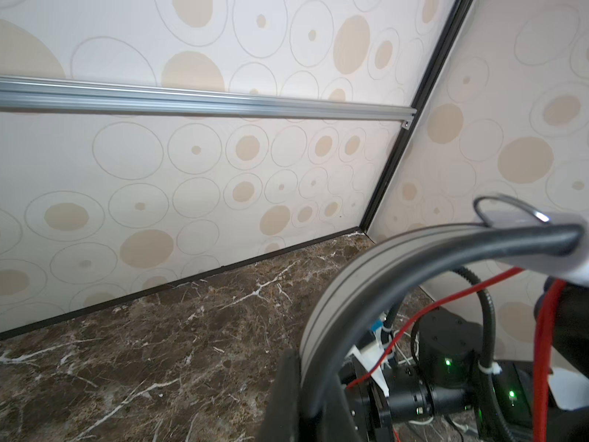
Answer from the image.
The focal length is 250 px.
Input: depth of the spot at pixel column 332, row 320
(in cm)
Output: Maybe 6.7 centimeters.
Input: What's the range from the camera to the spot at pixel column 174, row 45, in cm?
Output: Its depth is about 39.4 centimeters.
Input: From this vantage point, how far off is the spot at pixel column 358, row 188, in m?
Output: Approximately 0.882 meters.
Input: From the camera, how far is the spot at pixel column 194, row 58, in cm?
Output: Maybe 41.5 centimeters.
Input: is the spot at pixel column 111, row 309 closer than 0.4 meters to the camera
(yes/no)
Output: No.
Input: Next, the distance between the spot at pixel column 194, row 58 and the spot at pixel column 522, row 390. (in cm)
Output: 61.7 centimeters or so.
